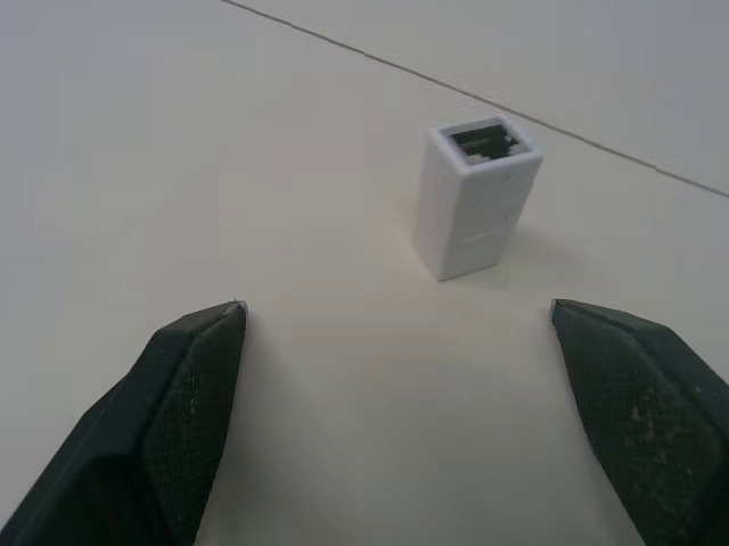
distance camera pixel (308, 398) ~0.092 m
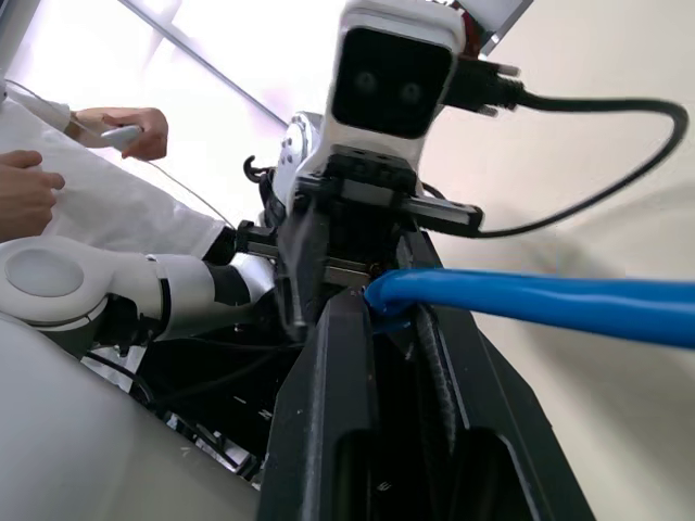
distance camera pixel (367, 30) ~0.136 m
